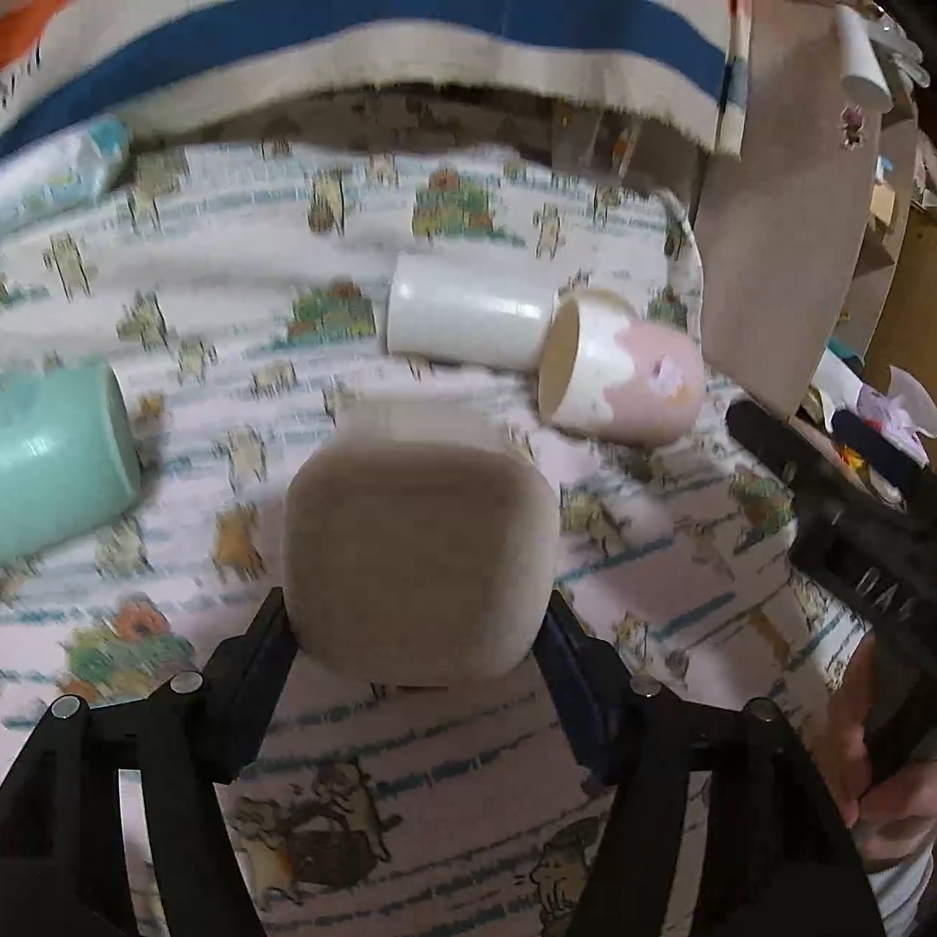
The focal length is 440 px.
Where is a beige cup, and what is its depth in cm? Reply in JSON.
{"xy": [419, 555], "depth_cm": 9.0}
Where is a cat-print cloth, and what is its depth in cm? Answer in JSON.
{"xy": [472, 757], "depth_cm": 13.5}
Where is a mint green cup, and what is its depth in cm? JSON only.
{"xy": [40, 461], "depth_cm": 14.1}
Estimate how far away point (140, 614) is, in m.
0.16
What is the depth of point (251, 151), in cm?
28.5
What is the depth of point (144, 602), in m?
0.17
